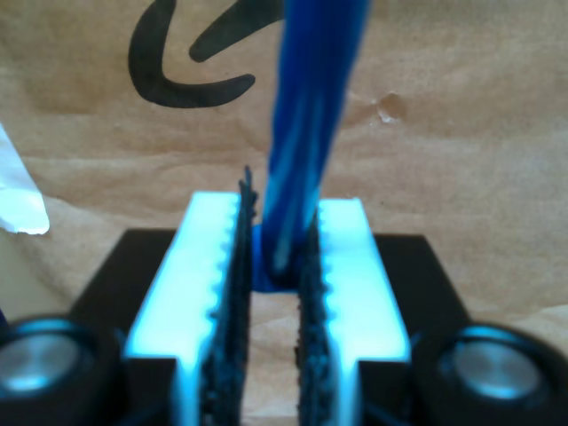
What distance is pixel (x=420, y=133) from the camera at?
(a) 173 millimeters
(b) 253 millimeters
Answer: b
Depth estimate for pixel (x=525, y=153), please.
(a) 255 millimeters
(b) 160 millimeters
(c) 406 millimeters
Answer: a
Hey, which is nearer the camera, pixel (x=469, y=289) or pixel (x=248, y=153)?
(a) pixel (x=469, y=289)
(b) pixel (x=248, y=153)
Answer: b
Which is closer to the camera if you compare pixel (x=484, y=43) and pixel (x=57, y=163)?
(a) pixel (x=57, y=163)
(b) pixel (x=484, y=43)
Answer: b
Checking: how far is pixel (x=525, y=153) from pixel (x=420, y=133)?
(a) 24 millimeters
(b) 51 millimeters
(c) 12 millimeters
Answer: b
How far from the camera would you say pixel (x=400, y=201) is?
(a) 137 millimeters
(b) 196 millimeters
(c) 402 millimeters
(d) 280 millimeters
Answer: d
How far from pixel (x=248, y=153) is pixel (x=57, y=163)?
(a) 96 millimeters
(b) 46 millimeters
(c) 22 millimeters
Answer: a
